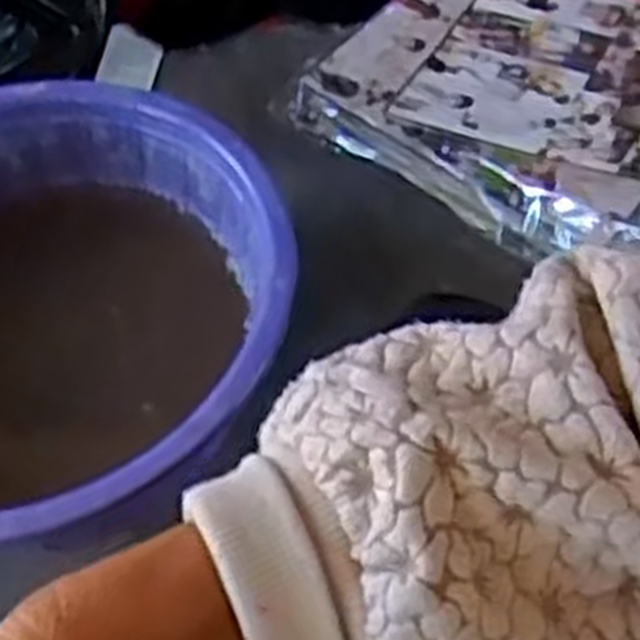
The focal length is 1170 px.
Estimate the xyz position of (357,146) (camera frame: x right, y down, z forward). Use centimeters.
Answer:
(2.5, -11.8, 78.9)

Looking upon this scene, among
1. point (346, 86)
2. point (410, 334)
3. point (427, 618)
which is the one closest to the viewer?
point (427, 618)

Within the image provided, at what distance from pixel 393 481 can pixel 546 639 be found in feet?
0.21

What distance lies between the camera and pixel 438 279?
75.0 cm

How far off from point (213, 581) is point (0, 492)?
42.9 centimetres

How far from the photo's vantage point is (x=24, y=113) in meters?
0.72

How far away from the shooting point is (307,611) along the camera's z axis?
29.2 centimetres

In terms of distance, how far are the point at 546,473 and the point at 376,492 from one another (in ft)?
0.14

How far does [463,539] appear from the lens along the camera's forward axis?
0.29 meters

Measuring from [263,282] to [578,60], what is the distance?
28.1 centimetres

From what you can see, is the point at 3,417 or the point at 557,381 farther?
the point at 3,417

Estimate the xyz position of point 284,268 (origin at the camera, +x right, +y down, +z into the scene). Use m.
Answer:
(-0.019, -0.028, 0.629)

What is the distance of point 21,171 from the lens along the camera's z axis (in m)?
0.74

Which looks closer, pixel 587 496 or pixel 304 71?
pixel 587 496

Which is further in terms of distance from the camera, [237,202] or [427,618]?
[237,202]

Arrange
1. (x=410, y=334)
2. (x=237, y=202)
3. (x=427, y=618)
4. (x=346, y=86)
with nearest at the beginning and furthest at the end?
(x=427, y=618) → (x=410, y=334) → (x=237, y=202) → (x=346, y=86)

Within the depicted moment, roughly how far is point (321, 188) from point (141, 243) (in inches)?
6.37

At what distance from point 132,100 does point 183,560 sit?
1.513 feet

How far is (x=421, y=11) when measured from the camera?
2.745 ft

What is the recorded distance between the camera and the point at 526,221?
0.71 meters

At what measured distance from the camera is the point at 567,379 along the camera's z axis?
0.30 m

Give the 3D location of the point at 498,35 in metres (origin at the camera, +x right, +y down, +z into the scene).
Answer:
(0.125, -0.199, 0.802)

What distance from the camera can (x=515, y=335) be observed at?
0.32 metres
